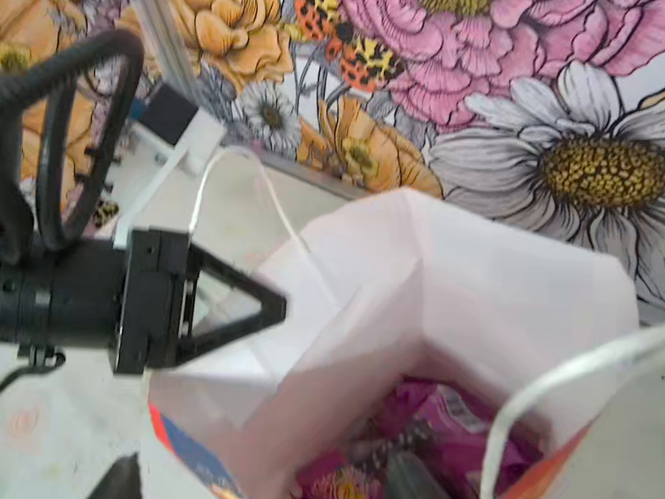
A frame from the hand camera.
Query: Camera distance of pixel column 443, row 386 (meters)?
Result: The depth is 0.428 m.
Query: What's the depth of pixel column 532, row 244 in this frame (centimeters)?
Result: Maybe 27.7 cm.
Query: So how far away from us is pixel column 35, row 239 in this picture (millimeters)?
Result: The depth is 210 mm.
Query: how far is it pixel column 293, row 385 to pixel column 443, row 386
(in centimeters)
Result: Straight line: 16.5 cm.
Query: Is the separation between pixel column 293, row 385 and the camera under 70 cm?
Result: Yes
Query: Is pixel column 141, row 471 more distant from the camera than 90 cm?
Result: No
